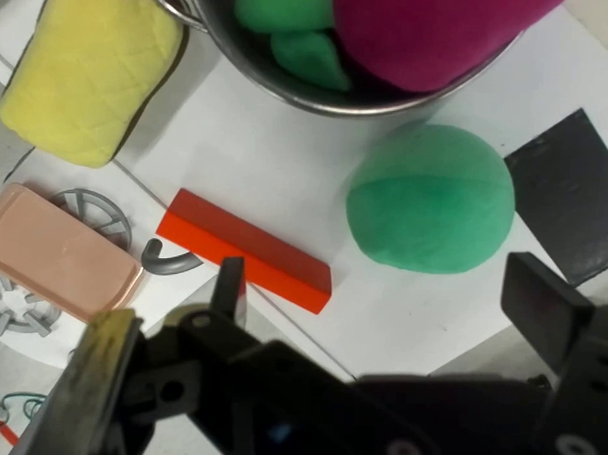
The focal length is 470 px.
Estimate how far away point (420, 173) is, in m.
0.182
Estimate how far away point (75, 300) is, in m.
0.709
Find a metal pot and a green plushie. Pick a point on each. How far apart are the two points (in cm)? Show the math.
Metal pot: at (316, 100), depth ≈ 17.1 cm
Green plushie: at (431, 190), depth ≈ 17.9 cm
Difference in the image plane ≈ 5.4 cm
Depth difference = 17.9 - 17.1 = 0.8 cm
Total distance = sqrt(difference in the image plane^2 + depth difference^2) = sqrt(5.4^2 + 0.8^2) = 5.5 cm
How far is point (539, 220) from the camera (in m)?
0.235
